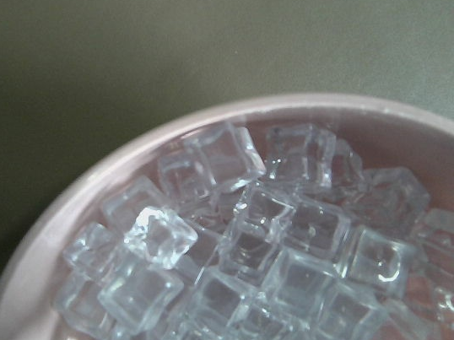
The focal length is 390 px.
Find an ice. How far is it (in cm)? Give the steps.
Pixel: (142, 288)
Endpoints: (118, 320), (157, 268)
Size in pixels = √((157 − 118)² + (320 − 268)²) = 65 px
Actual size ≈ 2.6 cm
Distance from the camera = focal length × actual size ÷ size in pixels = 390 × 2.6 ÷ 65 = 15.6 cm
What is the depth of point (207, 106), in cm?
20.2
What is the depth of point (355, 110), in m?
0.110
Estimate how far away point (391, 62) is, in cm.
20.0
